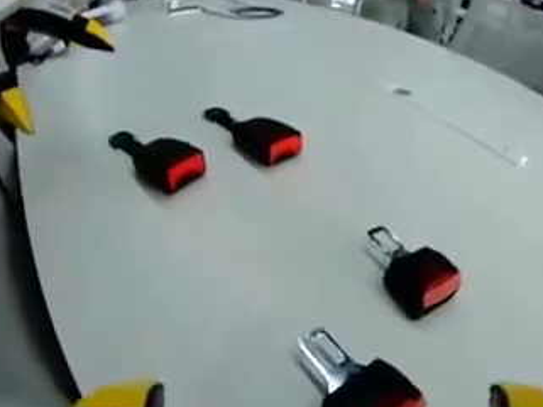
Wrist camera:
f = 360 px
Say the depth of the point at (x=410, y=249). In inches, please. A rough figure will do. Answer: around 12 inches
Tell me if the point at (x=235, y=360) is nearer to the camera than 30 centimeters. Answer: yes
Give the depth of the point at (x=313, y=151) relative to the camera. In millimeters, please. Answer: around 414 millimeters
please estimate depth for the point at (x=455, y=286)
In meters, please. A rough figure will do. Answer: around 0.25 meters
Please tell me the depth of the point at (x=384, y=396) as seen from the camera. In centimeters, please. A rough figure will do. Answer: around 17 centimeters
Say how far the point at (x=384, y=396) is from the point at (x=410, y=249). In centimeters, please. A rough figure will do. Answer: around 16 centimeters
